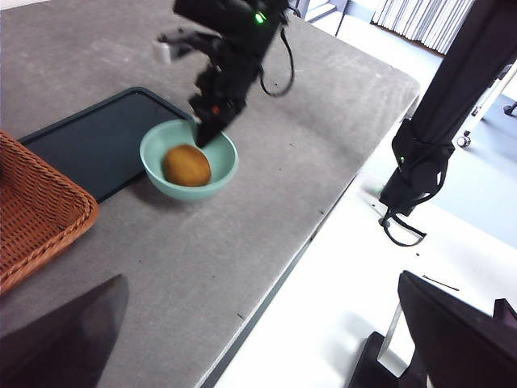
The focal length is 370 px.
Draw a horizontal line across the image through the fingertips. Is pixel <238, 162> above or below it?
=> In the image, pixel <238, 162> is above the fingertips.
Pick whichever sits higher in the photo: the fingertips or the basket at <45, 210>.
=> In the photo, the basket at <45, 210> appears higher than the fingertips.
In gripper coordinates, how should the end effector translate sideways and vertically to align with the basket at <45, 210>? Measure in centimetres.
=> Go 26.6 centimetres left and 10.4 centimetres down.
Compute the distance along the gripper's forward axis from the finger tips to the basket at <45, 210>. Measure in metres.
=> Approximately 0.306 metres.
